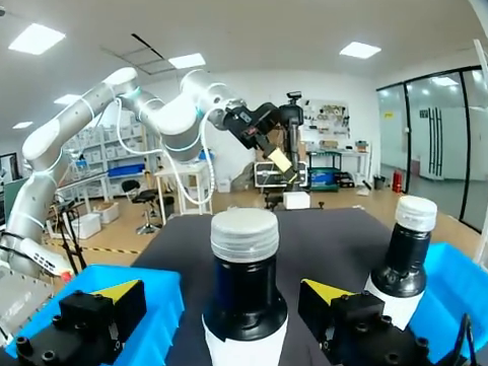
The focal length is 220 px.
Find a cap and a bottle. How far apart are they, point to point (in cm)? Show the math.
Cap: pixel (245, 237), depth ≈ 10.9 cm
Bottle: pixel (245, 316), depth ≈ 11.9 cm
Offset across the image ≈ 5.1 cm
Depth offset = 11.9 - 10.9 = 1.0 cm
Straight-line distance = √(offset across the image² + depth offset²) = √(5.1² + 1.0²) = 5.2 cm
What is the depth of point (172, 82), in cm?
388.6
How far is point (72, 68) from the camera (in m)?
2.097
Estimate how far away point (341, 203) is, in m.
3.069
